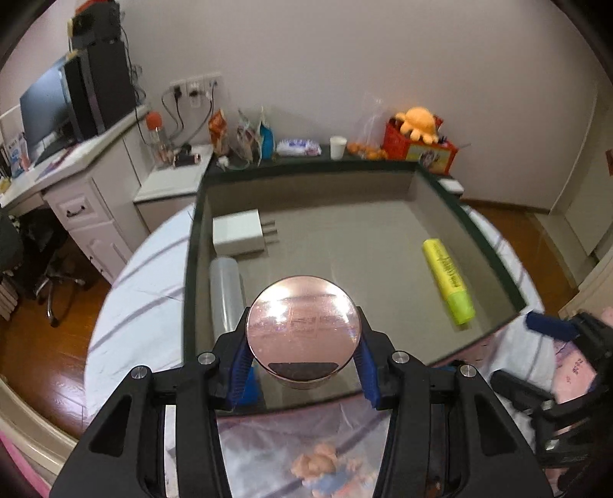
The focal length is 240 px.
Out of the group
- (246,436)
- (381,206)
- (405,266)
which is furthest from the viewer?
(381,206)

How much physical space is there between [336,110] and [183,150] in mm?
719

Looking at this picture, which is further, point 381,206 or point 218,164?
point 218,164

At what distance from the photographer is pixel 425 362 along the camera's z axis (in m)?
0.166

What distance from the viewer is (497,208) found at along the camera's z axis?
5.056 ft

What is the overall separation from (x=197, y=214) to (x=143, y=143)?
0.930m

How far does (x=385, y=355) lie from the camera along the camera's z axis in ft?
0.260

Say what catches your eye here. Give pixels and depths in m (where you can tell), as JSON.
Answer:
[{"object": "round rose-gold compact", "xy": [304, 332], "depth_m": 0.094}, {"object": "clear plastic tube", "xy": [226, 295]}, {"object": "yellow highlighter", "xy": [448, 280], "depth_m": 0.204}, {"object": "shallow box", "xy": [475, 245], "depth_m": 0.204}, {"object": "white charger plug", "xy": [240, 232], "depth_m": 0.225}]

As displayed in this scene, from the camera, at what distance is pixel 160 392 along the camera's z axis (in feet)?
0.200

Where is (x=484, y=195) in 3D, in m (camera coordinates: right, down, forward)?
(1.442, -0.440, 1.397)

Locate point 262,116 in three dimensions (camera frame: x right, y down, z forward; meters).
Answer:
(-0.162, -0.576, 0.878)

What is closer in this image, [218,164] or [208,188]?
[208,188]

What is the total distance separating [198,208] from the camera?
210 millimetres

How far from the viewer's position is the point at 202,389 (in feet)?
0.200

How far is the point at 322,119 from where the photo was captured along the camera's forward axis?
3.164 feet

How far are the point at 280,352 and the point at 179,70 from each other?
114.5 cm

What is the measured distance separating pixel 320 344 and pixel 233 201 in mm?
212

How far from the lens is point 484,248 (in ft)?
0.633
